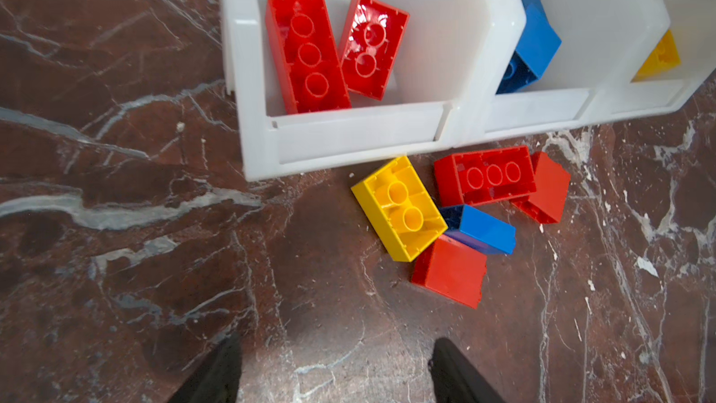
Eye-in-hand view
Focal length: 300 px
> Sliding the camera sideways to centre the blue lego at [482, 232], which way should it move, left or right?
right
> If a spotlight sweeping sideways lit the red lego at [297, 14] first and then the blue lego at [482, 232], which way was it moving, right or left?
right
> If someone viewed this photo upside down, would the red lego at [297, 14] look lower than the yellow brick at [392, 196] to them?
yes
